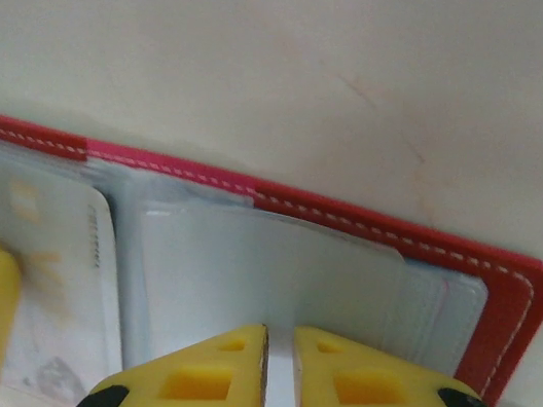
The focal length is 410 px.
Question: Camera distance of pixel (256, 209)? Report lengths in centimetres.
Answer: About 8.6 centimetres

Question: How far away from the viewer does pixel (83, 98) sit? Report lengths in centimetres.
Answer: About 9.4 centimetres

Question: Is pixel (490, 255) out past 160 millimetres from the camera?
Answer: No

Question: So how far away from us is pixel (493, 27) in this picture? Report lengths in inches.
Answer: About 2.4 inches

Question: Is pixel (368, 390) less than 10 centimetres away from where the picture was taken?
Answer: Yes

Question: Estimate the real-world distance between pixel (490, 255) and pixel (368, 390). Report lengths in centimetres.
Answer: About 3.3 centimetres

